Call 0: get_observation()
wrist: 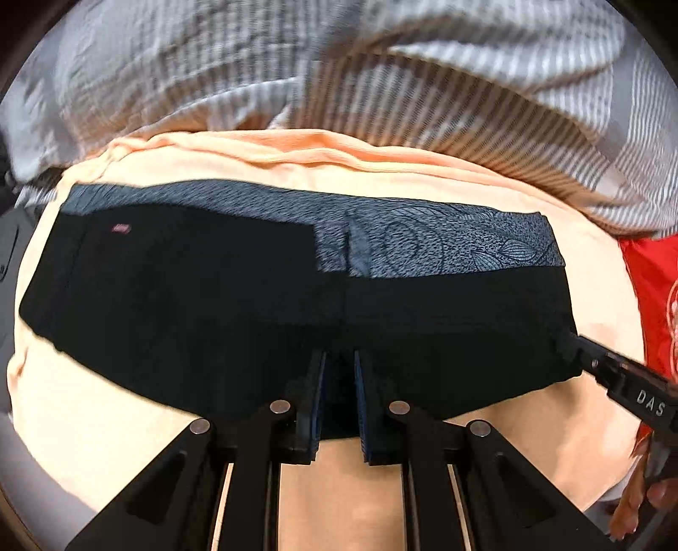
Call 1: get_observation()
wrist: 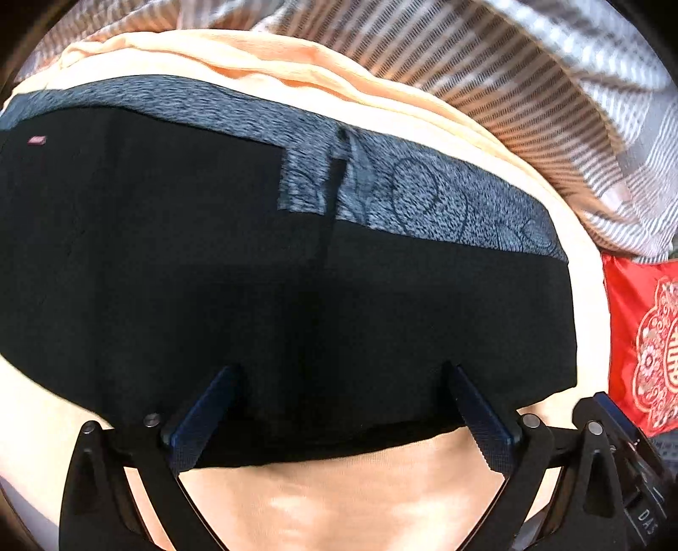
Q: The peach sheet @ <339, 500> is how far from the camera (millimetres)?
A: 124 mm
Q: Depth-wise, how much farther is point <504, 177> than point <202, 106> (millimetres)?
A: 103 mm
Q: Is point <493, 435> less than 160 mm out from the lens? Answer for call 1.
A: yes
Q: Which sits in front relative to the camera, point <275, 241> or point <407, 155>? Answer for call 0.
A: point <275, 241>
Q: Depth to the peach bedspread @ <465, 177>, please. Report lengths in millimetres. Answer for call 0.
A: 261 mm
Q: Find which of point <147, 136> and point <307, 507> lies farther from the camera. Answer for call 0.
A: point <147, 136>
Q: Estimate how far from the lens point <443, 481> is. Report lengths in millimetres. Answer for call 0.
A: 48 mm
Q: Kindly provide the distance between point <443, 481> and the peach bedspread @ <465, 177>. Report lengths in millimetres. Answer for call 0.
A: 302 mm
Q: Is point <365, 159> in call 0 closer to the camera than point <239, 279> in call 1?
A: no
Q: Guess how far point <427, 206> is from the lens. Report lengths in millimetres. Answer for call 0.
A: 207 mm
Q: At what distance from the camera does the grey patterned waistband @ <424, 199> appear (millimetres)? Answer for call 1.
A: 126 mm
